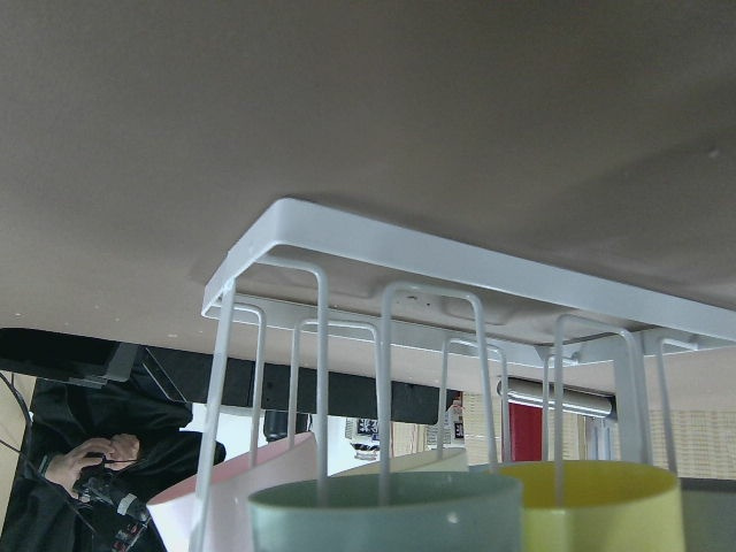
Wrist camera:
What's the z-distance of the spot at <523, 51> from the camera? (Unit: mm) Somewhere near 93 mm.
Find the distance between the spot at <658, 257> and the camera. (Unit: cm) About 18.4 cm.
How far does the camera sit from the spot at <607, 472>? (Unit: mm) The spot at <607, 472> sits about 200 mm away.
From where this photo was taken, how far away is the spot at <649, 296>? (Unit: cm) Its depth is about 21.7 cm.
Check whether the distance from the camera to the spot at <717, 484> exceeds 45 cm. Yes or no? no
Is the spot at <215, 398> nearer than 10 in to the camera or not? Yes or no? yes
